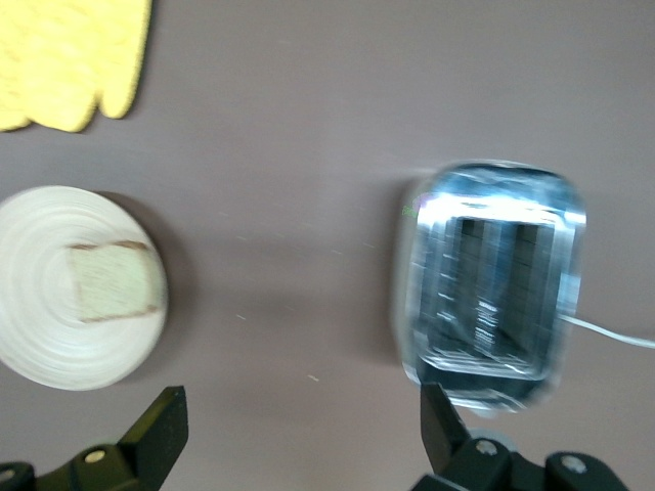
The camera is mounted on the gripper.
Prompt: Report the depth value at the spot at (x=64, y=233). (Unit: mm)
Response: Estimated at 586 mm.

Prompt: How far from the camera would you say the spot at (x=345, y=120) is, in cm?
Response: It's 55.5 cm away.

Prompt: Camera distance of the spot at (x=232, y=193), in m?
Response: Maybe 0.577 m.

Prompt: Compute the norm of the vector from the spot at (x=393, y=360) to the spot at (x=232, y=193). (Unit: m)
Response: Somewhere around 0.340 m.

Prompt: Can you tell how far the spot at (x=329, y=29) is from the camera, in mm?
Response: Depth: 543 mm.

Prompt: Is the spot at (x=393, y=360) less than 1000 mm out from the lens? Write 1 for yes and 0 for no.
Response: 1

